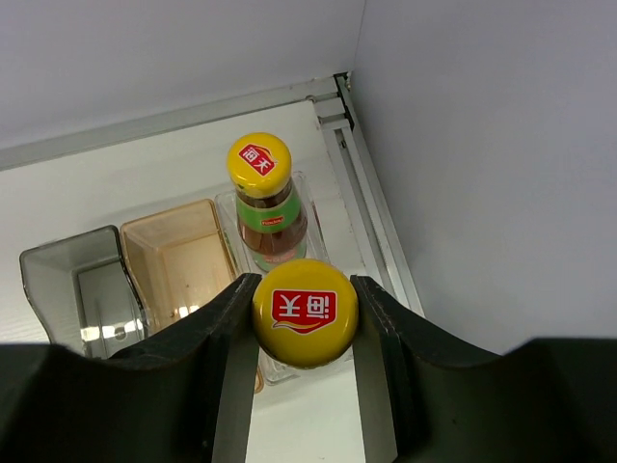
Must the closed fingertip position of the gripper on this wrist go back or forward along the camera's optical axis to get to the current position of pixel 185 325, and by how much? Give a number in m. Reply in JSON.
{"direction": "back", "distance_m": 0.058}

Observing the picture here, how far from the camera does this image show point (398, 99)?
338mm

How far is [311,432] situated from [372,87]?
0.336m

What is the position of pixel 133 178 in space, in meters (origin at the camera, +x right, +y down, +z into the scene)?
(-0.178, -0.053, 0.393)

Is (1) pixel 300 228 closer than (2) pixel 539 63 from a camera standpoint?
No

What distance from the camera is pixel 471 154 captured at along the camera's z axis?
251mm

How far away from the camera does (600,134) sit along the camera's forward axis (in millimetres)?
158

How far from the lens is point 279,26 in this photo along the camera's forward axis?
0.360 m

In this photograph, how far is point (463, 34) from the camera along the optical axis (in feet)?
0.750

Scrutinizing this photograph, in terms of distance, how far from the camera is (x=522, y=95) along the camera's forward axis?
19.5 centimetres

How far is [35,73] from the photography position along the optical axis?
0.336 m

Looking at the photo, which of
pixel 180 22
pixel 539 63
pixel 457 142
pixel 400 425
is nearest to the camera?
pixel 400 425

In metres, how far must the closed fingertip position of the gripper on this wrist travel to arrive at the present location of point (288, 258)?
0.149

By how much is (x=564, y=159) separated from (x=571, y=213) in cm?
2.7

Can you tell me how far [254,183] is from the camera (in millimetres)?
187

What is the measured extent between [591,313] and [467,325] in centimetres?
13.3

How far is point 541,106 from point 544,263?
0.085 meters

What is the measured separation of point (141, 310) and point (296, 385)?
15.0cm

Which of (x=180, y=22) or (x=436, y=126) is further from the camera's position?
(x=180, y=22)

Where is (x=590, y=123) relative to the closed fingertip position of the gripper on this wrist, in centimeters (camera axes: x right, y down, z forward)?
(12.3, -6.6, 1.2)

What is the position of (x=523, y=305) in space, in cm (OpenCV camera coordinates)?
(13.7, 4.7, 23.7)

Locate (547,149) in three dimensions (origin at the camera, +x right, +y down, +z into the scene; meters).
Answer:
(0.121, -0.040, 0.188)

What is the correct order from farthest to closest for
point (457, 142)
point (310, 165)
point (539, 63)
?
point (310, 165) > point (457, 142) > point (539, 63)

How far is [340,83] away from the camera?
451 mm

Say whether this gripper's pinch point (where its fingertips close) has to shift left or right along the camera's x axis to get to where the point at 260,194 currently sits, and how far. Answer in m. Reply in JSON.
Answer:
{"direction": "left", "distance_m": 0.023}

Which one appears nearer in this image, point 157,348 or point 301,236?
point 157,348

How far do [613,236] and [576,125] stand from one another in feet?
0.169
